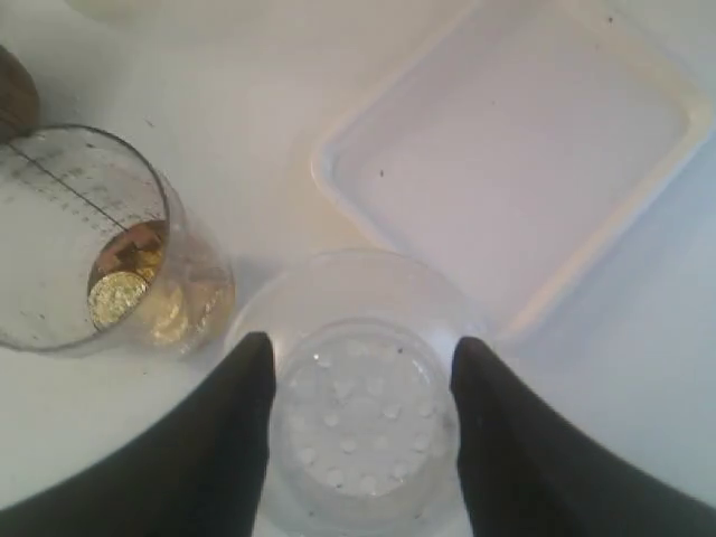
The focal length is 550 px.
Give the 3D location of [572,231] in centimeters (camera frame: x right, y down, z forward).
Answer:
(13.7, -0.8, 35.3)

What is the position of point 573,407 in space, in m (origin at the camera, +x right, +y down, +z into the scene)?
(0.126, 0.096, 0.325)

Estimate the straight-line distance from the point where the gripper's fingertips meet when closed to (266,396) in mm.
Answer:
25

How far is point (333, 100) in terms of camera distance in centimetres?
37.8

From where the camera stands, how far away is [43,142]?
0.215m

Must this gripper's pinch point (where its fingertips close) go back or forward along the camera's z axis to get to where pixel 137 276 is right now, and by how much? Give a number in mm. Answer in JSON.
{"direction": "forward", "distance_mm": 189}

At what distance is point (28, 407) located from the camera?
0.325 metres

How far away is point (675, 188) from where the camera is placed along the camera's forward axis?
361mm

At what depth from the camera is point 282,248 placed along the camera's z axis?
1.151 feet

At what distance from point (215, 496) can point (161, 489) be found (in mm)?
10

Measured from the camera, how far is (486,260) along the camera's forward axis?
1.143 feet

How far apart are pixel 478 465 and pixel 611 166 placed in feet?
1.049

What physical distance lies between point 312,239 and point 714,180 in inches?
10.39

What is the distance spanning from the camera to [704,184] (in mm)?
362

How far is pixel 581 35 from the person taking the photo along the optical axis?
1.280ft

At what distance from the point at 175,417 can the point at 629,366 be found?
1.035 feet

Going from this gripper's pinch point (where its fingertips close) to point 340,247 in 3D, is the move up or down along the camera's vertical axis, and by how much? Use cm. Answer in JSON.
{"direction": "up", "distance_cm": 3.1}

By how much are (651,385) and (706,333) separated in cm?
4.8

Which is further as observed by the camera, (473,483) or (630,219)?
(630,219)

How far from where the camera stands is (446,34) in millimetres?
388

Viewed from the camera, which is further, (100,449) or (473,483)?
(100,449)

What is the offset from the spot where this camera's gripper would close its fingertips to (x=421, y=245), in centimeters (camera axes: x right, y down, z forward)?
(3.9, -3.3, 23.1)

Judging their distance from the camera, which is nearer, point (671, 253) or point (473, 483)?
point (473, 483)

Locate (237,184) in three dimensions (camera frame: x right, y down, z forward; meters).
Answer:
(-0.078, -0.040, 0.362)

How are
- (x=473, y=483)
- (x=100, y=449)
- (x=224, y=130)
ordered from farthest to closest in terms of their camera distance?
1. (x=224, y=130)
2. (x=100, y=449)
3. (x=473, y=483)

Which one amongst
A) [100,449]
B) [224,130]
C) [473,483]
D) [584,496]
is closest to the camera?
[584,496]

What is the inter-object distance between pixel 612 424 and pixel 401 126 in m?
0.224
